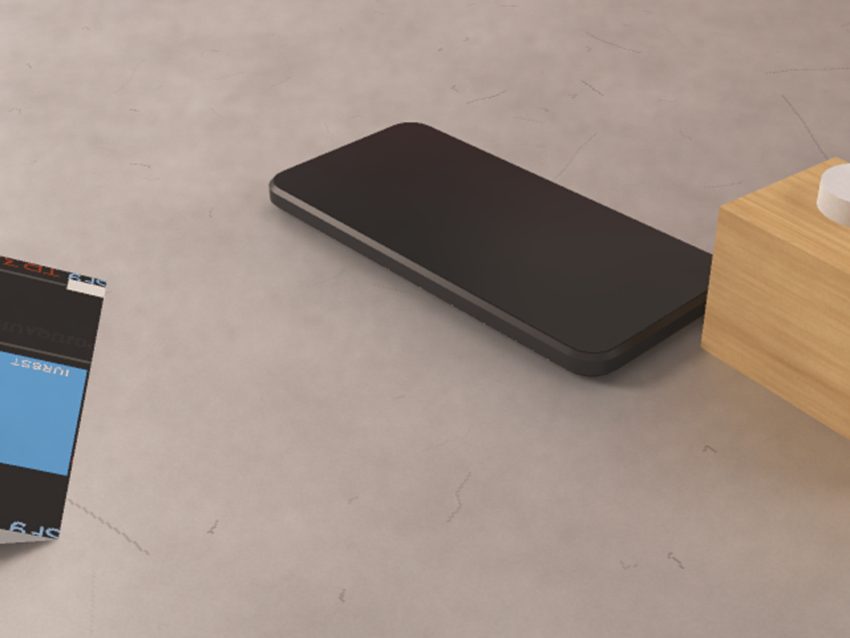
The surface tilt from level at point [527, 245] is 0°.
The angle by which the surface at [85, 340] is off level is 20°.
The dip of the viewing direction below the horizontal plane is 34°.
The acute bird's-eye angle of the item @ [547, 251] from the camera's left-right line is 46°.
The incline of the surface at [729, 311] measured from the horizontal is 90°.
